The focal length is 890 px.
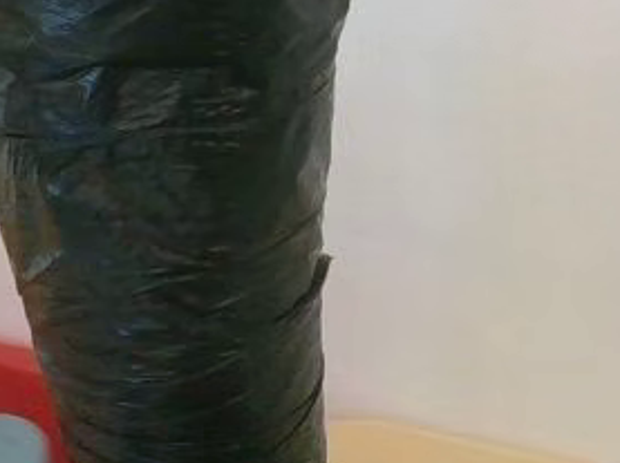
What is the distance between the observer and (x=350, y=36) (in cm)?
30.9

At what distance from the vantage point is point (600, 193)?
0.30 meters

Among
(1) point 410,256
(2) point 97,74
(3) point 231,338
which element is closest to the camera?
(2) point 97,74

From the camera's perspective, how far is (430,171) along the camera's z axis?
0.32 m

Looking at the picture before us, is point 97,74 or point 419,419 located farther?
point 419,419

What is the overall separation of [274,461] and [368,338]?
229mm

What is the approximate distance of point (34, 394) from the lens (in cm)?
40.1

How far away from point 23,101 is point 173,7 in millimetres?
20

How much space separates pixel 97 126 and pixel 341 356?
10.96 inches

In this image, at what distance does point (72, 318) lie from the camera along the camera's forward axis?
11.2 centimetres

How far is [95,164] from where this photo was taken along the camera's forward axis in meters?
0.10

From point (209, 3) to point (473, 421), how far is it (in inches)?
11.51

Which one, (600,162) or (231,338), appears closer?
(231,338)

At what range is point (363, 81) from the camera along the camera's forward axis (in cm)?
31.4

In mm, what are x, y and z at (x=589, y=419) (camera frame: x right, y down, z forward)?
(102, 70, 340)

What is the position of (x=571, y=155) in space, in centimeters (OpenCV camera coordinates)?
(8.2, -2.3, 30.2)

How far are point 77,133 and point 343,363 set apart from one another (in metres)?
0.28

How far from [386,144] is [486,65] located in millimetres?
43

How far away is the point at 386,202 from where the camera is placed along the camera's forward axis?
1.082ft

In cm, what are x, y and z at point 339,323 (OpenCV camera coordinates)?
(1.1, 3.7, 35.9)

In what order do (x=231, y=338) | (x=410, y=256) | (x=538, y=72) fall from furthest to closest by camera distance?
(x=410, y=256) → (x=538, y=72) → (x=231, y=338)

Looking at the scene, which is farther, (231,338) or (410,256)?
(410,256)

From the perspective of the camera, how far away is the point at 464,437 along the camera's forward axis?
1.155ft
